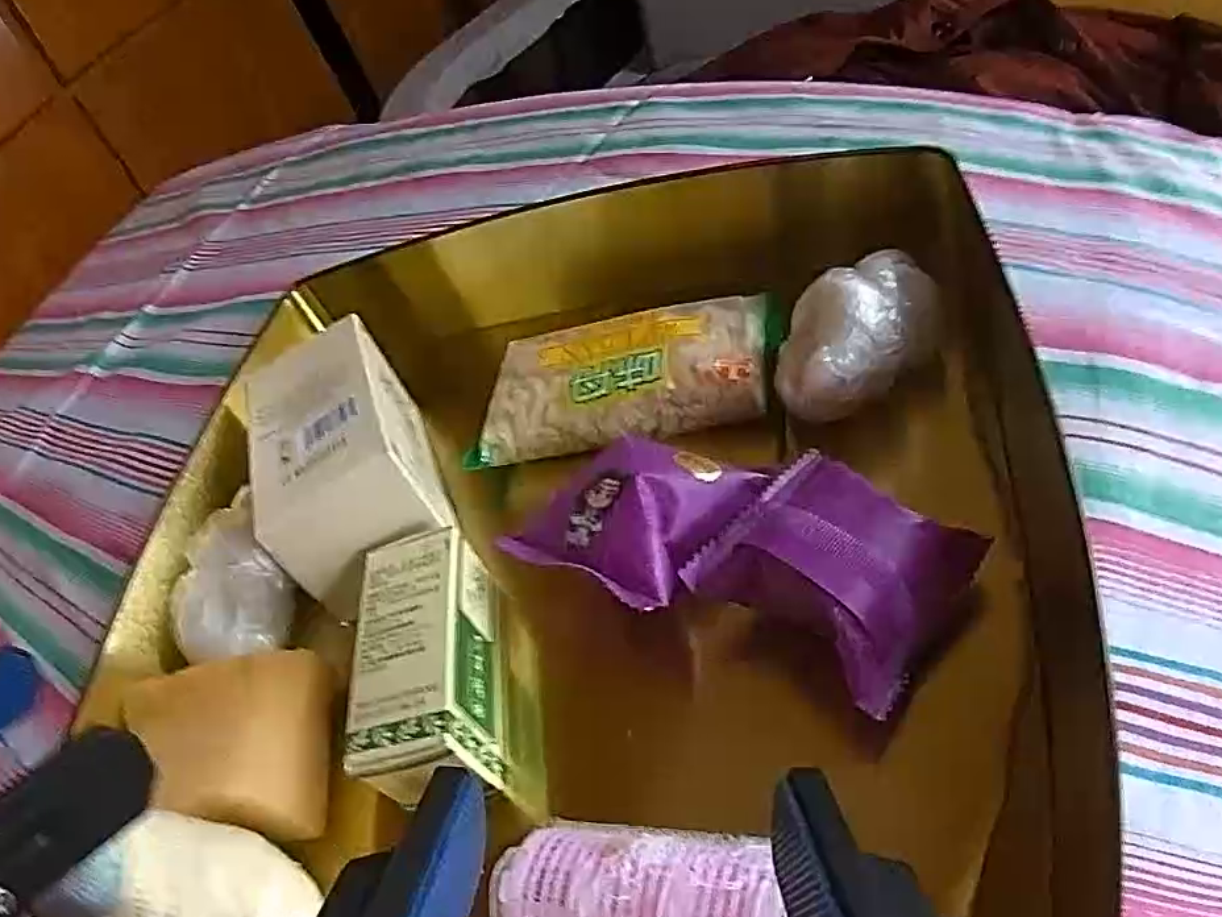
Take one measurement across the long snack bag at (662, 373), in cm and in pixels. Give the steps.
Physical size: about 9.8 cm
Opposite edges: (486, 405), (768, 355)
Size in pixels = sqrt((768 - 486)^2 + (405 - 355)^2) = 286 px
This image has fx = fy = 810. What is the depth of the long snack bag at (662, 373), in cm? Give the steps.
Distance from the camera = focal length * physical size / size in pixels = 810 * 9.8 / 286 = 27.8 cm
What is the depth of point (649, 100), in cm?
41.9
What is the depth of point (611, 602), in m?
0.24
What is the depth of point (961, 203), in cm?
22.1
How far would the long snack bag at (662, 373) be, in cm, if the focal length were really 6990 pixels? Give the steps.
Distance from the camera = focal length * physical size / size in pixels = 6990 * 9.8 / 286 = 239.5 cm
